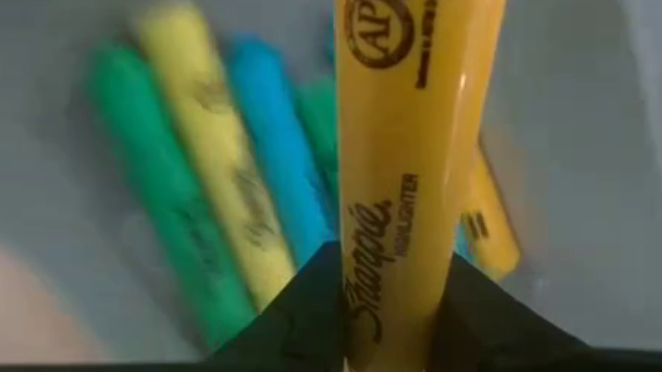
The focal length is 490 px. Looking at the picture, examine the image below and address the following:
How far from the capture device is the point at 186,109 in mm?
146

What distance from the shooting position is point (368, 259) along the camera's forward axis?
0.07 metres

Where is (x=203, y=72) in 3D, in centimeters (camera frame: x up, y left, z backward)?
(3.4, 3.8, -14.6)

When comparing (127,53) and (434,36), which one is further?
(127,53)

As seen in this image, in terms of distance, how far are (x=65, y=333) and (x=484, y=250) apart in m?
0.15

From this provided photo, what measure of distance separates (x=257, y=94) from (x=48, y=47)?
0.203 feet

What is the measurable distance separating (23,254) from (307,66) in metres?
0.11

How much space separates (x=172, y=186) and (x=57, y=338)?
0.07 m

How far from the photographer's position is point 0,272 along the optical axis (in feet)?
0.49

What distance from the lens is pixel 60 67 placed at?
142 millimetres

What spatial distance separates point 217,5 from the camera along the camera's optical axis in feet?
0.51

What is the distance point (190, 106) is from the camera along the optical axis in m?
0.15

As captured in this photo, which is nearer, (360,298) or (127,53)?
(360,298)

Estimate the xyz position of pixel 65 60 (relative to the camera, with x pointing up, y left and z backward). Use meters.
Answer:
(0.037, 0.079, -0.142)

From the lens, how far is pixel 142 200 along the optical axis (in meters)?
0.16

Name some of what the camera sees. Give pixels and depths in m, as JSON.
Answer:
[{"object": "yellow highlighter", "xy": [411, 133], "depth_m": 0.056}]

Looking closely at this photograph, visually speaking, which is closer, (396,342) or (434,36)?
(434,36)

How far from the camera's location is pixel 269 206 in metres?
0.16
